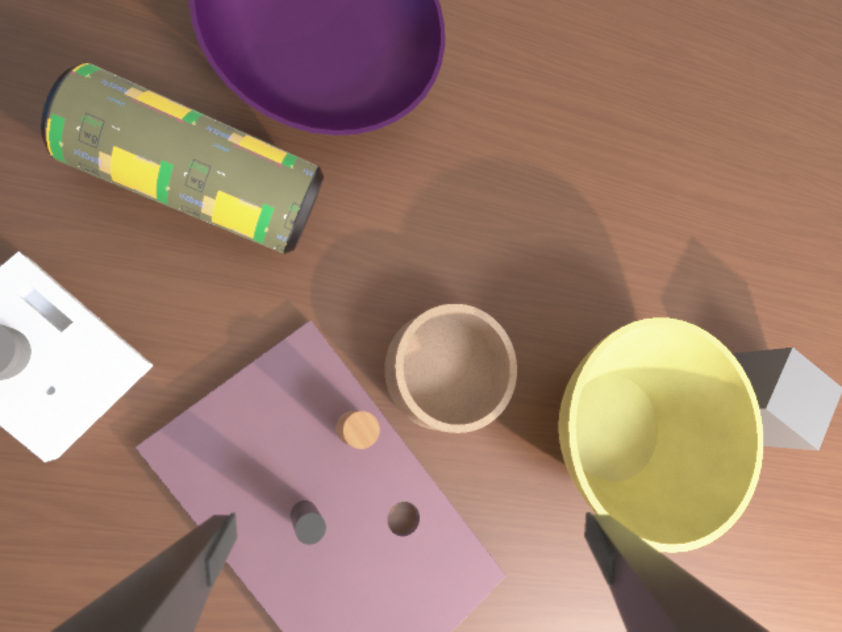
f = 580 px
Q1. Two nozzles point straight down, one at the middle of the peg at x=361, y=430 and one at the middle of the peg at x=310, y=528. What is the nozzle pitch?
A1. 54 millimetres

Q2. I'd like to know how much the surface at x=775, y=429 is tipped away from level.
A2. 90°

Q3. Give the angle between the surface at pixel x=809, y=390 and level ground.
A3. 0°

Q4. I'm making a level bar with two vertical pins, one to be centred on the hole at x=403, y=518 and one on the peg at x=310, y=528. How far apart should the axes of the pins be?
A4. 58 millimetres

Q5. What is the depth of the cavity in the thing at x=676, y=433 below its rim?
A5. 57 millimetres

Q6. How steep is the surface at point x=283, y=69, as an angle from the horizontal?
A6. 0°

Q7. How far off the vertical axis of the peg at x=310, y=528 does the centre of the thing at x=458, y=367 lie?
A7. 118 millimetres

